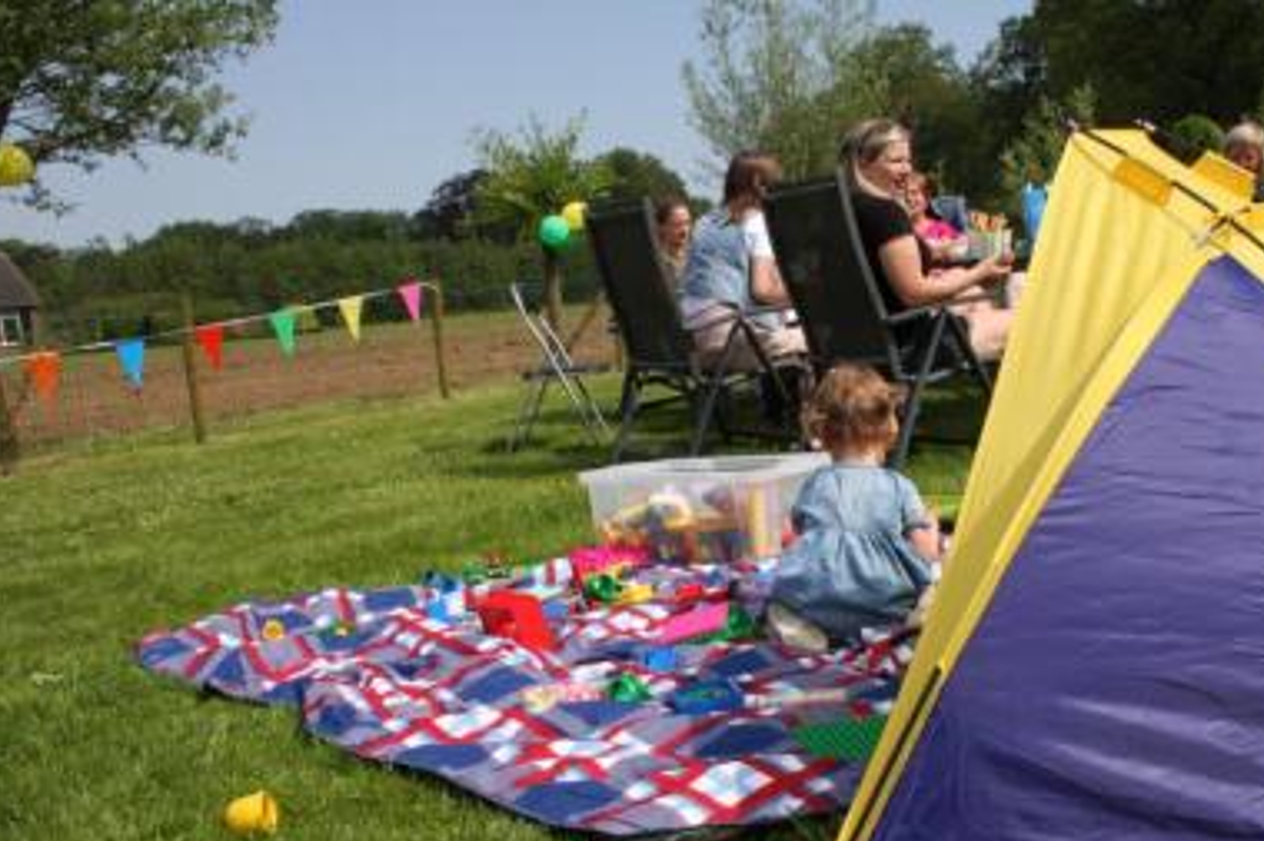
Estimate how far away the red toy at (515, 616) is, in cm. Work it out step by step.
Edges: (474, 603), (554, 632)
True size ≈ 24.8 cm
Size in pixels = sqrt((554 - 474)^2 + (632 - 603)^2) = 85 px
Focal length ≈ 1360 px
Distance from the camera = focal length * true size / size in pixels = 1360 * 24.8 / 85 = 396.8 cm
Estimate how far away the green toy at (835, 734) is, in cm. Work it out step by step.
Edges: (796, 732), (885, 724)
True size ≈ 19.2 cm
Size in pixels = sqrt((885 - 796)^2 + (732 - 724)^2) = 89 px
Distance from the camera = focal length * true size / size in pixels = 1360 * 19.2 / 89 = 293.4 cm
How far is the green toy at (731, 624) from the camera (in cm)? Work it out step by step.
Edges: (700, 637), (761, 633)
True size ≈ 17.9 cm
Size in pixels = sqrt((761 - 700)^2 + (637 - 633)^2) = 61 px
Distance from the camera = focal length * true size / size in pixels = 1360 * 17.9 / 61 = 399.1 cm
